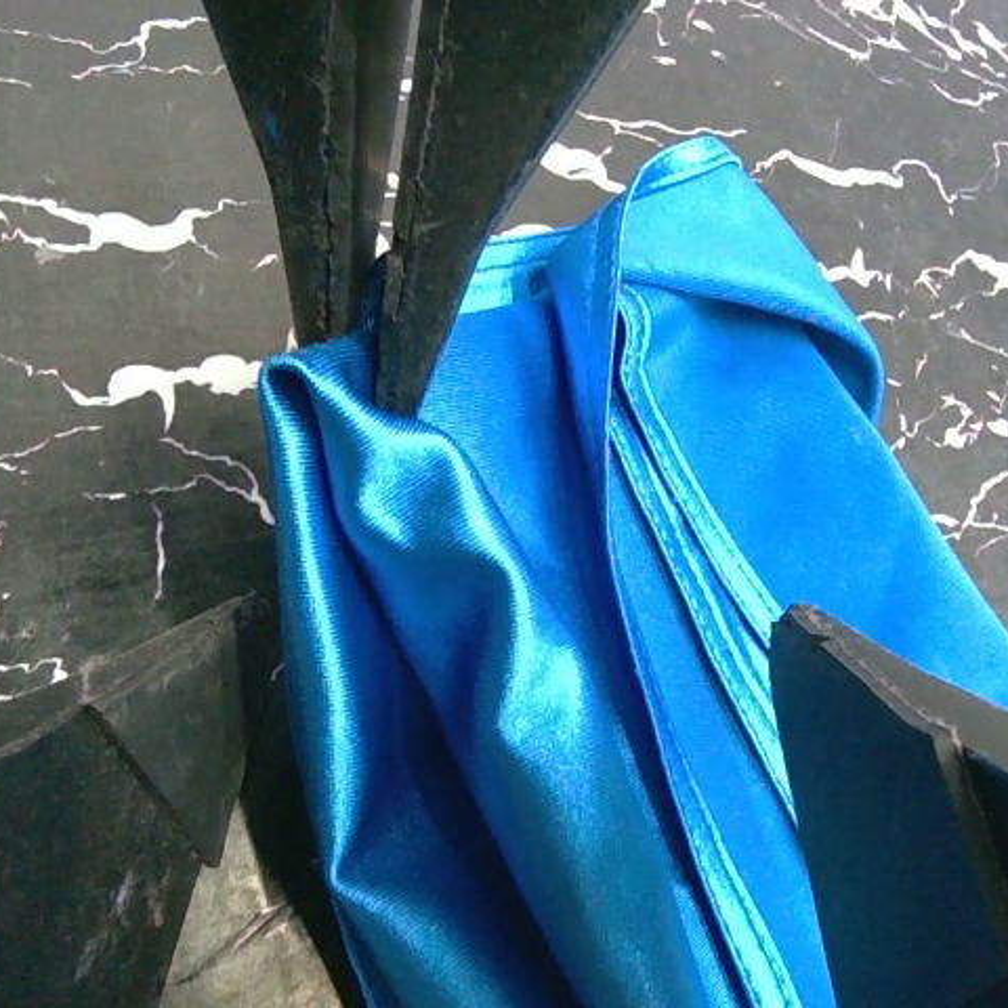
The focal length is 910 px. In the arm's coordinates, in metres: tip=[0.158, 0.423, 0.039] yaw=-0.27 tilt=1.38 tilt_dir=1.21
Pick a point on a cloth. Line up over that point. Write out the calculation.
Cloth: at (555, 540)
Going straight down, the gripper lands at: (512, 620)
Error right in the picture ≈ 0.011 m
Error up in the picture ≈ 0.021 m
Picture right, in the arm's axes = (cos(yaw), sin(yaw)) = (cos(-0.27), sin(-0.27)) = (0.964, -0.267)
Picture up, in the arm's axes = (-sin(yaw), cos(yaw)) = (0.267, 0.964)
Move = error right × picture right + error up × picture up = 0.011 × (0.964, -0.267) + 0.021 × (0.267, 0.964) = (0.016, 0.017) m
New position = tip + move = (0.158, 0.423) + (0.016, 0.017) = (0.174, 0.440) m
Length of the move = √(0.016² + 0.017²) = 0.023 m
Lined up to begin with (within 0.02 m)? 0.023 ≥ 0.02, so no
